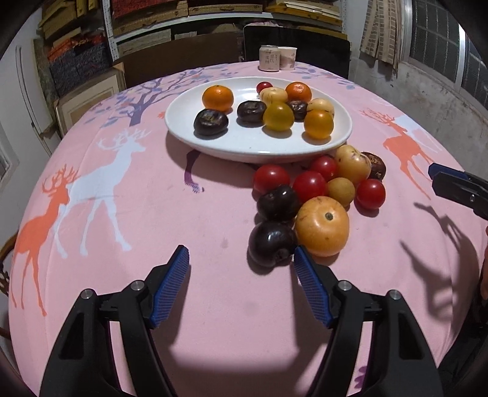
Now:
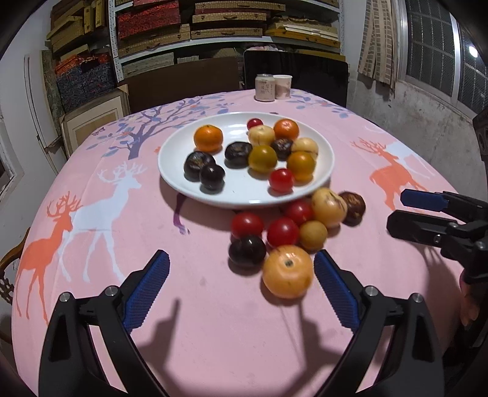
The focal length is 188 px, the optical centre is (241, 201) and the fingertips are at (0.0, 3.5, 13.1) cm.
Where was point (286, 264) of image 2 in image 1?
[325, 217]
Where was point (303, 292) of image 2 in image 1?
[339, 250]
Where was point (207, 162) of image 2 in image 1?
[219, 119]
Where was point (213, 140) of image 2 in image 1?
[223, 99]
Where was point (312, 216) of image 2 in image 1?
[338, 173]
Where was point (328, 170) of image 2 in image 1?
[348, 130]
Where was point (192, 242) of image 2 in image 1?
[208, 200]
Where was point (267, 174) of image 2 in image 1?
[283, 132]
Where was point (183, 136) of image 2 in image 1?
[190, 97]
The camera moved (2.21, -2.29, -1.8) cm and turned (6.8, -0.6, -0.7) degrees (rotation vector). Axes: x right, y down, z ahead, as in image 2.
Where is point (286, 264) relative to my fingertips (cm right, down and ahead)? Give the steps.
Match in image 1: (325, 217)
Lens distortion: small
Without the rotation = (325, 217) rotated by (-6.8, 0.6, 0.7) degrees = (329, 241)
Parallax in x = 329 - 286 = 43 px
Pixels from centre = 329 - 241 = 88 px
Depth = (focal length * move right - pixels from centre * move ahead) / parallax = (188 * 2.21 - 88 * (-1.8)) / 43 = (415.48 - (-158.4)) / 43 = 573.88 / 43 = 13.3 cm
Right of the camera ≈ 3.4 cm
Down from the camera ≈ 4.8 cm
Offset = (right, down, depth) - fingertips = (3.4, 4.8, 13.3) - (0.0, 3.5, 13.1) = (3.4, 1.3, 0.2) cm
Between the fingers? maybe
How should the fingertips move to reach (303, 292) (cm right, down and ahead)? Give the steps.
Match in image 1: (339, 250)
Lens distortion: too large to triangulate
Depth by eye ≈ 12.8 cm
Right of the camera ≈ 4.9 cm
Down from the camera ≈ 7.1 cm
Offset = (right, down, depth) - fingertips = (4.9, 7.1, 12.8) - (0.0, 3.5, 13.1) = (4.9, 3.6, -0.3) cm
Between the fingers? no
